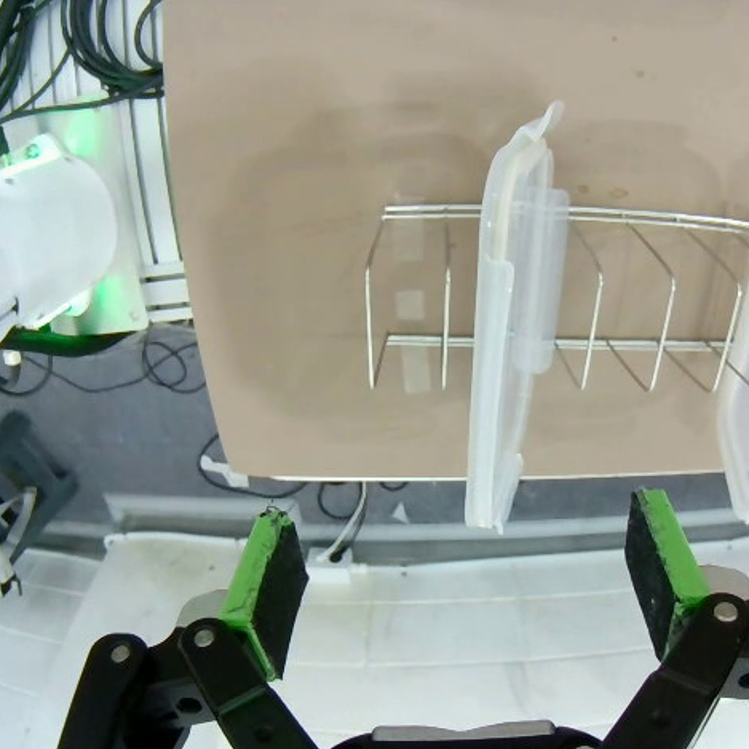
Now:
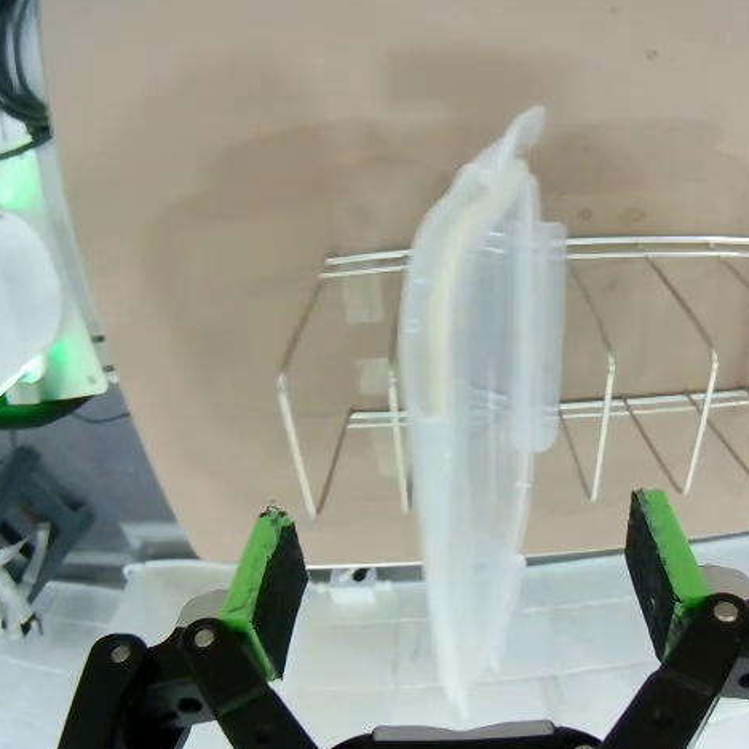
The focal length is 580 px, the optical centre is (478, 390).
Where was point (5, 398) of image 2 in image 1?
[50, 326]
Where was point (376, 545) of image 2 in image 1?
[391, 459]
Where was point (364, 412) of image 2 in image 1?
[399, 335]
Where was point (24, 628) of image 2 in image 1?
[4, 588]
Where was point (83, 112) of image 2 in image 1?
[195, 71]
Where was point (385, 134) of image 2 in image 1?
[440, 116]
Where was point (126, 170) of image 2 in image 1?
[228, 121]
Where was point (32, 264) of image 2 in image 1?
[96, 205]
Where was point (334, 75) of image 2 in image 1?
[406, 68]
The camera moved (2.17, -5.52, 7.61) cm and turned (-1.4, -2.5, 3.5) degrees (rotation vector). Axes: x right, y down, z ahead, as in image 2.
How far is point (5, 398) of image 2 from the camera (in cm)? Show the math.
In image 1: (50, 326)
Lens distortion: too large to triangulate
Depth ≈ 40.7 cm
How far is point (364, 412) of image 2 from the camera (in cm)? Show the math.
In image 1: (399, 335)
Lens distortion: small
With the camera's turn undone = (399, 335) rotated by (1.4, 2.5, -3.5) degrees = (421, 325)
Parallax in y = 325 - 412 = -87 px
Pixels from centre = 325 - 390 = -65 px
Depth = (focal length · move down - pixels from centre · move ahead) / parallax = (580 · (-5.52) - (-65) · 7.61) / (-87) = (-3201.6 - (-494.65)) / (-87) = -2706.95 / (-87) = 31.1 cm
